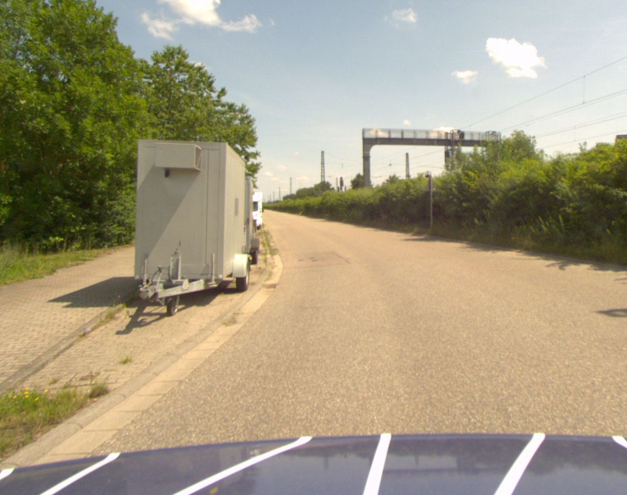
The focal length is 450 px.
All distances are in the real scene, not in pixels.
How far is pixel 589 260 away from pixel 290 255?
32.6 ft

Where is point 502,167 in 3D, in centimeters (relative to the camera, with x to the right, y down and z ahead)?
(761, -316, 1694)

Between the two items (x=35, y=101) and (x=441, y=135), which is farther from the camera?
(x=441, y=135)

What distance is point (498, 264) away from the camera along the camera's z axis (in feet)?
37.2

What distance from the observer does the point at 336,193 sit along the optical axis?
153ft

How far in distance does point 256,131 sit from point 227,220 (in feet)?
65.5

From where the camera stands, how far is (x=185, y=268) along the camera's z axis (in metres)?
7.76

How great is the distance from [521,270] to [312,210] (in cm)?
6452

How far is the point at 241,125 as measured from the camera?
28939mm

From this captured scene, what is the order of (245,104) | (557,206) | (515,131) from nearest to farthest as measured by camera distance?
(557,206), (245,104), (515,131)

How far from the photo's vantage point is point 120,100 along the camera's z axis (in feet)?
56.0

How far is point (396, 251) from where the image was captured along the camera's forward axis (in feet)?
51.2

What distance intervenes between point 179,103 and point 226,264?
21119 millimetres

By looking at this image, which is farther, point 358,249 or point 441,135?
point 441,135

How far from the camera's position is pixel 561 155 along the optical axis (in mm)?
12806

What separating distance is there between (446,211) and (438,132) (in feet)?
95.7

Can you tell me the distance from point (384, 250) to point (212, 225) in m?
9.63

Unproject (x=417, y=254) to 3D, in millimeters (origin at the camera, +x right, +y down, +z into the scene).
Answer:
(3497, 224, 14530)

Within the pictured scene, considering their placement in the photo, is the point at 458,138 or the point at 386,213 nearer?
the point at 386,213

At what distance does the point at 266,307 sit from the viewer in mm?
8255

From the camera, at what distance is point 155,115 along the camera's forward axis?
26.2 m

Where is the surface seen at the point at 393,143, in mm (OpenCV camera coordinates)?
(8766, -10977, 46685)

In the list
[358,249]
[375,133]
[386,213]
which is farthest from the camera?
[375,133]
